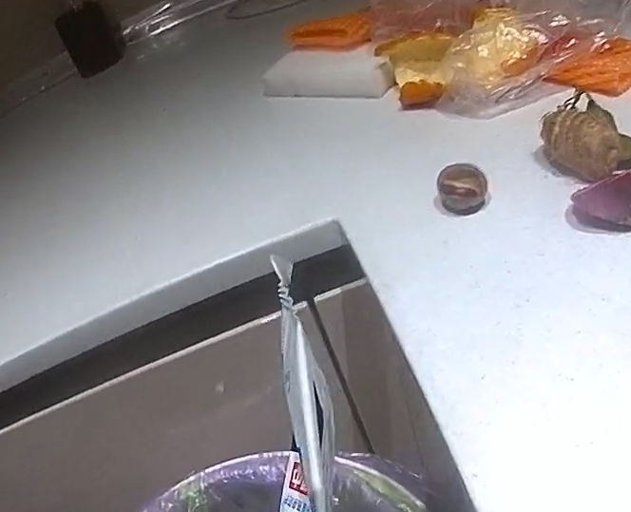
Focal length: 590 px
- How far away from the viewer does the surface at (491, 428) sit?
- Approx. 18.9 cm
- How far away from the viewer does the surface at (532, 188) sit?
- Approx. 28.2 cm
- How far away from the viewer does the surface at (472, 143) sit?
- Approx. 32.6 cm
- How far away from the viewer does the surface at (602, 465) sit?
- Approx. 16.6 cm
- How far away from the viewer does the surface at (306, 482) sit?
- Approx. 11.8 cm
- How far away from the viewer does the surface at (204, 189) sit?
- Approx. 36.8 cm
